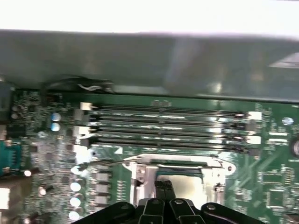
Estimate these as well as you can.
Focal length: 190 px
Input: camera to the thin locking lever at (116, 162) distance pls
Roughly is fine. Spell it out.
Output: seventeen centimetres
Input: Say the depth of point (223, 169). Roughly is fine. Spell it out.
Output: seventeen centimetres
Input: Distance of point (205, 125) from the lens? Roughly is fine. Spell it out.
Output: seventeen centimetres
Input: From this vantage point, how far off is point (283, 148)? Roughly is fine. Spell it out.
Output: seventeen centimetres
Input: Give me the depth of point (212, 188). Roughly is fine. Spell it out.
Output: sixteen centimetres
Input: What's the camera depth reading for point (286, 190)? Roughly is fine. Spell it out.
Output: seventeen centimetres
